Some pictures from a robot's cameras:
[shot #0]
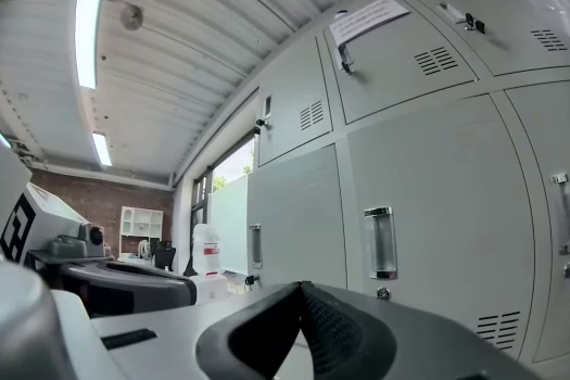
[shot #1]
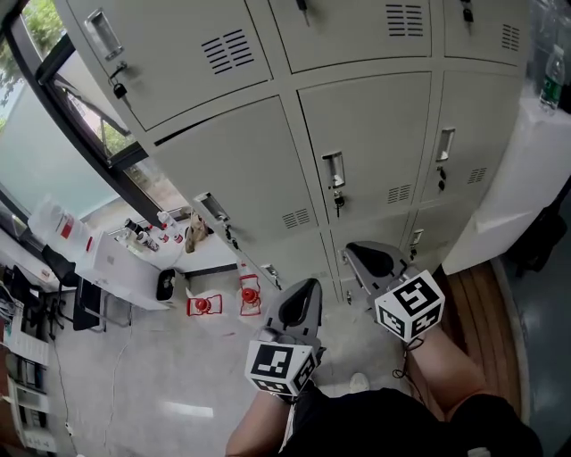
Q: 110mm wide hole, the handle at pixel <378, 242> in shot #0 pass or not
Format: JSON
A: {"value": true}
